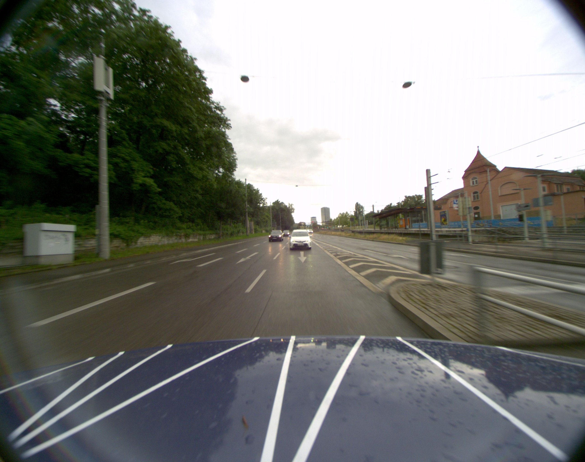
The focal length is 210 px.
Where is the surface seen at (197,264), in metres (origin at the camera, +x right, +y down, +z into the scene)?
(-5.06, 1.66, 10.85)

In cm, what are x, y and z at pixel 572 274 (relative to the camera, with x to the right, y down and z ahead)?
(951, 140, 700)

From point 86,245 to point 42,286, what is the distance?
274 inches

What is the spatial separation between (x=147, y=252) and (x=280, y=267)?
439 inches

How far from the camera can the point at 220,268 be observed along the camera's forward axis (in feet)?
31.6

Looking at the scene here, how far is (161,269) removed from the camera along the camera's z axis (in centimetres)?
968

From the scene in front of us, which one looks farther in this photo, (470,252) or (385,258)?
(470,252)

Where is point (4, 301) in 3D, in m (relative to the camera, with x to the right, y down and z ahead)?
(-7.71, 1.82, 5.47)

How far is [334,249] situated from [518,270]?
985cm

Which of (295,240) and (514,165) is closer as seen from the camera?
(295,240)

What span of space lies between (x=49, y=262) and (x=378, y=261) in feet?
50.6

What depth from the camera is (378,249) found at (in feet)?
51.0

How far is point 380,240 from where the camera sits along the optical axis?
76.7ft

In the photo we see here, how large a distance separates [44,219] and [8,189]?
2793 mm

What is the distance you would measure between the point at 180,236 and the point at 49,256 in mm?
11686

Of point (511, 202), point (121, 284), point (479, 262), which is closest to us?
point (121, 284)

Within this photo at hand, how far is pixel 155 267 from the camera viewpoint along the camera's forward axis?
10266mm

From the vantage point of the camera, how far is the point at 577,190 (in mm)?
34944

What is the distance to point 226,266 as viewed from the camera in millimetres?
9989

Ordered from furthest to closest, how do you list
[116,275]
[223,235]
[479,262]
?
[223,235]
[479,262]
[116,275]

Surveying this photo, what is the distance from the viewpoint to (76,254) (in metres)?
11.5

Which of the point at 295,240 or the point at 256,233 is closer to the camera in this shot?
the point at 295,240

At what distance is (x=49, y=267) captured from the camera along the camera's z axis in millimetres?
9292
